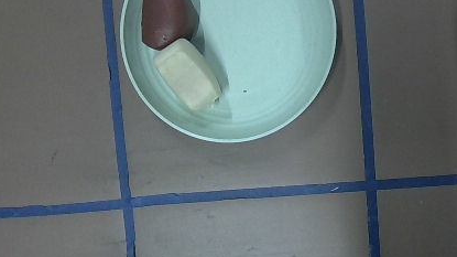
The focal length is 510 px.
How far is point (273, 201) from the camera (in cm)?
49.8
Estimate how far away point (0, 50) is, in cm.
50.6
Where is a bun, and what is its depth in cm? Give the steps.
Position in the image: (188, 74)
Edge pixels: (168, 46), (208, 107)
Apparent size = sqrt((208 - 168)^2 + (107 - 46)^2) = 73 px
Physical size: about 6.4 cm
Distance = focal length * physical size / apparent size = 510 * 6.4 / 73 = 44.7 cm
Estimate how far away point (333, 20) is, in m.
0.46
